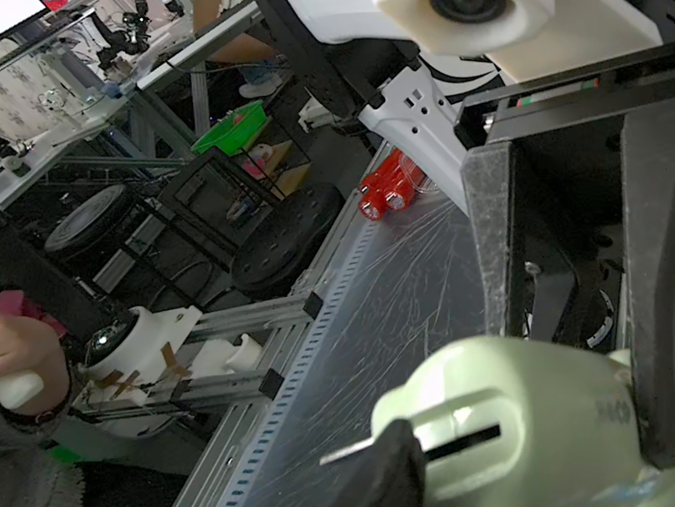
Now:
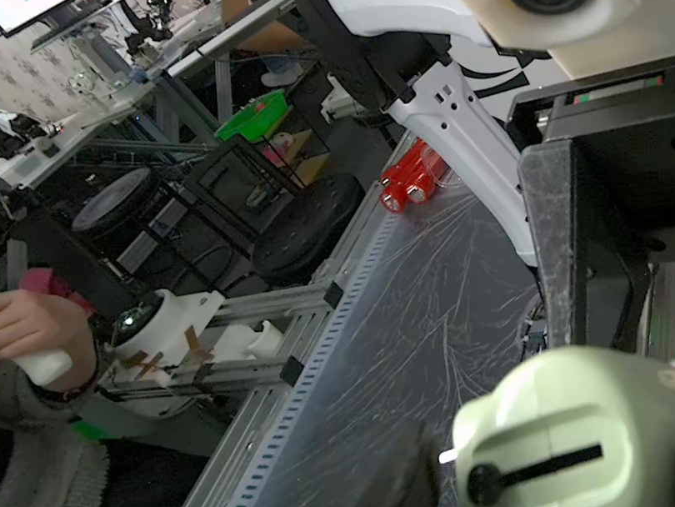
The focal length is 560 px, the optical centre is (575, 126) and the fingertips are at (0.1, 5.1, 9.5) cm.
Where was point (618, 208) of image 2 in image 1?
[564, 206]
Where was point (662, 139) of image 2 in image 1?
[598, 139]
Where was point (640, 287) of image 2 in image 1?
[587, 283]
